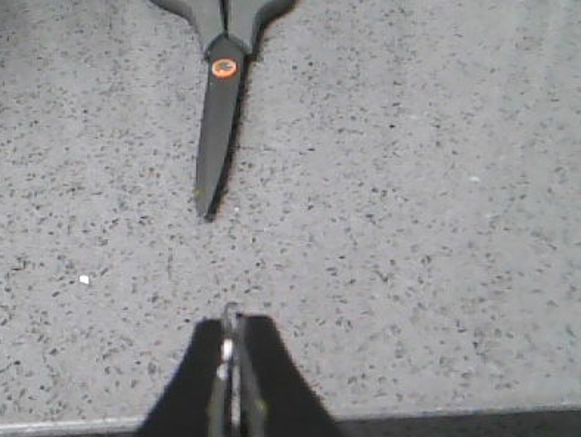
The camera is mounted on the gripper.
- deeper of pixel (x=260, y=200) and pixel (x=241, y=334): pixel (x=260, y=200)
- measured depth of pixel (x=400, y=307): 0.236 m
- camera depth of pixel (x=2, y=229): 0.259 m
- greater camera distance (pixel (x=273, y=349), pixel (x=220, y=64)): pixel (x=220, y=64)
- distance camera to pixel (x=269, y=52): 0.331 m
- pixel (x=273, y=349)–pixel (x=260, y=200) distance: 0.168 m
